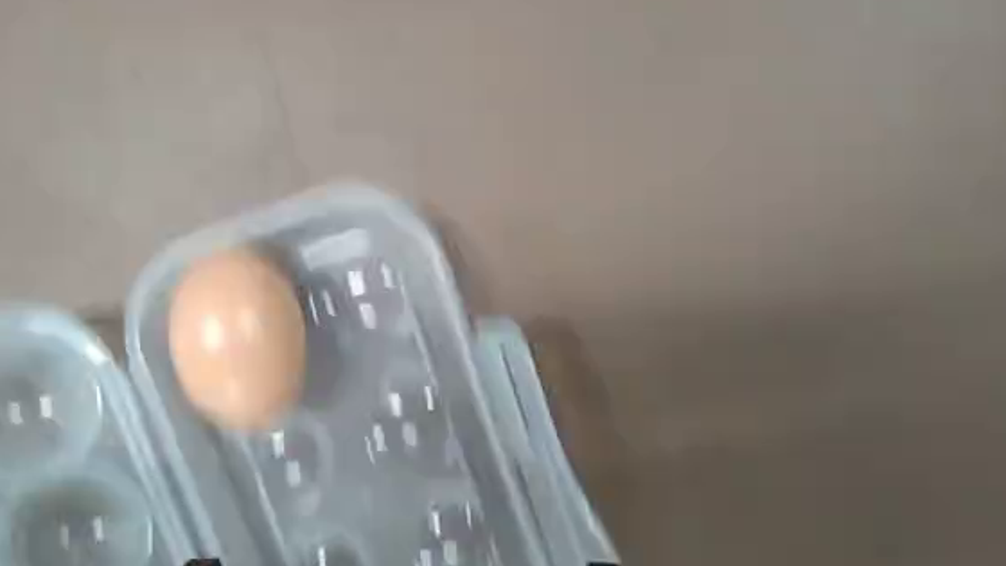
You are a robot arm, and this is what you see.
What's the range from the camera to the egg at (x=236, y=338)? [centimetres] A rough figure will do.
~21 centimetres
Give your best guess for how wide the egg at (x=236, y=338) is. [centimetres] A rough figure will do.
~4 centimetres
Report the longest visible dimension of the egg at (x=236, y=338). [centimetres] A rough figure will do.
~6 centimetres
